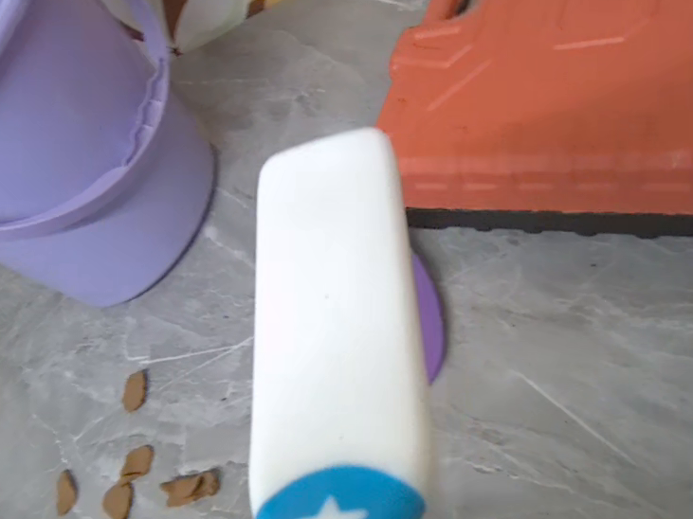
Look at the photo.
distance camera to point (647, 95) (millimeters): 271
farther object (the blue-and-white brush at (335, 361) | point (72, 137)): point (72, 137)
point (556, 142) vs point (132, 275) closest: point (556, 142)
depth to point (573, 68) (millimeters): 298
